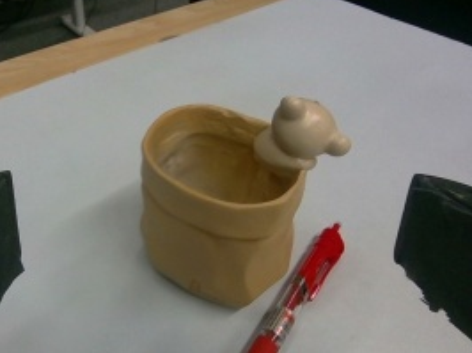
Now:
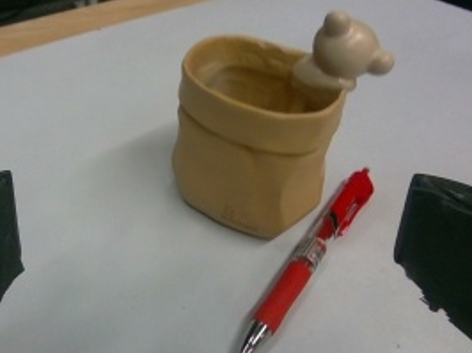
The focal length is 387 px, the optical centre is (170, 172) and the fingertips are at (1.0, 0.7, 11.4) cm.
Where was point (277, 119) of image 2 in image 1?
[234, 210]
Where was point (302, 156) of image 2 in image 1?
[262, 240]
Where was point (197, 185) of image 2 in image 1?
[163, 259]
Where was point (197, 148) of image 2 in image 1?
[160, 226]
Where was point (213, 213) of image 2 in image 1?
[182, 283]
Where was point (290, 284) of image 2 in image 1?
out of view
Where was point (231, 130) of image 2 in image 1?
[190, 216]
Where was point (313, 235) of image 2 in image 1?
[281, 304]
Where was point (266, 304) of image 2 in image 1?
out of view
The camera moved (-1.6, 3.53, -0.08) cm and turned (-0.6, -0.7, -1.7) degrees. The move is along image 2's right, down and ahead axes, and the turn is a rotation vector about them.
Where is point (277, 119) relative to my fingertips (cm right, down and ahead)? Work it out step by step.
In image 1: (234, 210)
Lens distortion: small
With the camera's turn undone = (234, 210) rotated by (0.6, 0.7, 1.7) degrees = (238, 208)
Parallax in y = 208 - 119 = 89 px
Pixels from centre = 208 - 172 = 36 px
Depth = (focal length * move down - pixels from centre * move ahead) / parallax = (387 * 3.53 - 36 * (-0.08)) / 89 = (1366.11 - (-2.88)) / 89 = 1368.99 / 89 = 15.4 cm
Right of the camera = (x - centre x) * depth / focal length = (277 - 170) * 15.4 / 387 = 4.3 cm
Down from the camera = (y - centre y) * depth / focal length = (119 - 172) * 15.4 / 387 = -2.1 cm
From the fingertips = (right, down, depth) - fingertips = (4.3, -2.1, 15.4) - (1.0, 0.7, 11.4) = (3.3, -2.8, 4.0) cm
Would the fingertips close on that exact spot? no
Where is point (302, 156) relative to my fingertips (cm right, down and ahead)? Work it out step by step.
In image 1: (262, 240)
Lens distortion: small
With the camera's turn undone = (262, 240) rotated by (0.6, 0.7, 1.7) degrees = (265, 239)
Parallax in y = 239 - 156 = 83 px
Pixels from centre = 239 - 172 = 67 px
Depth = (focal length * move down - pixels from centre * move ahead) / parallax = (387 * 3.53 - 67 * (-0.08)) / 83 = (1366.11 - (-5.36)) / 83 = 1371.47 / 83 = 16.5 cm
Right of the camera = (x - centre x) * depth / focal length = (302 - 170) * 16.5 / 387 = 5.6 cm
Down from the camera = (y - centre y) * depth / focal length = (156 - 172) * 16.5 / 387 = -0.7 cm
From the fingertips = (right, down, depth) - fingertips = (5.6, -0.7, 16.5) - (1.0, 0.7, 11.4) = (4.6, -1.4, 5.1) cm
Would the fingertips close on that exact spot? no
